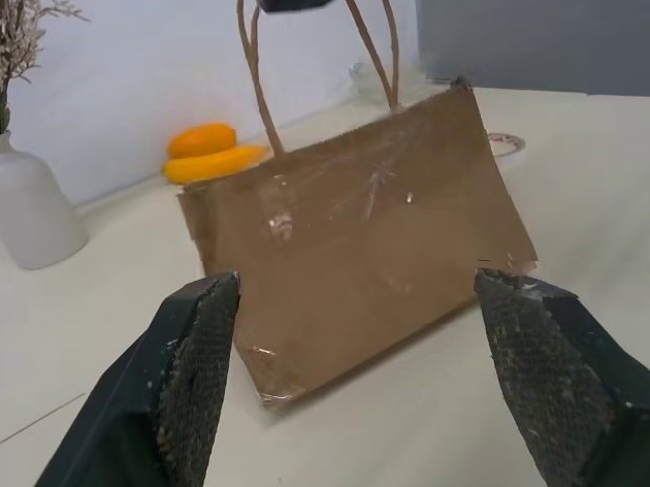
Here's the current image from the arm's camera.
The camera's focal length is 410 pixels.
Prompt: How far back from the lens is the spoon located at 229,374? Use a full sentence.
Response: No spoon in view, so I can't say.

